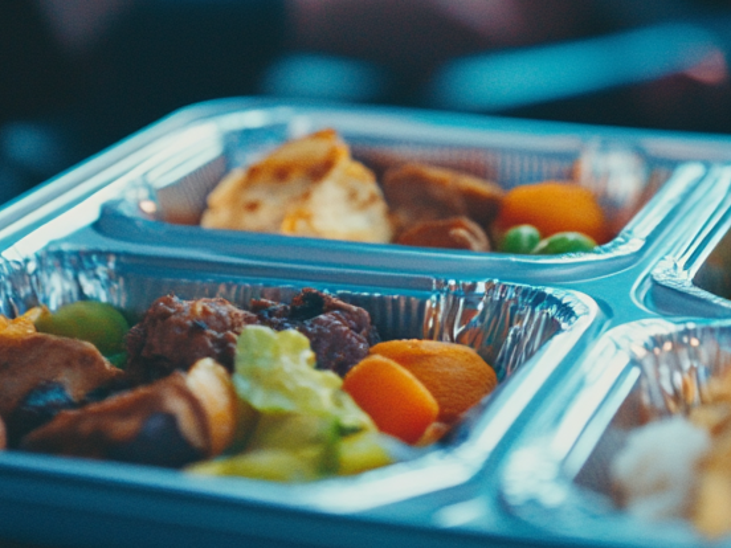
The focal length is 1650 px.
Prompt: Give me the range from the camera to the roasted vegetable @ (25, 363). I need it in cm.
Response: 33.7cm.

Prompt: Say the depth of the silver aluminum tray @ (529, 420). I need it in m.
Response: Roughly 0.309m.

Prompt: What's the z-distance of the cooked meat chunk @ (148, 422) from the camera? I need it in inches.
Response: The camera is 11.9in from the cooked meat chunk @ (148, 422).

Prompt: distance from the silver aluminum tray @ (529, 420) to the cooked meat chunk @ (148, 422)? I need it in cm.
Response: Estimated: 7.0cm.

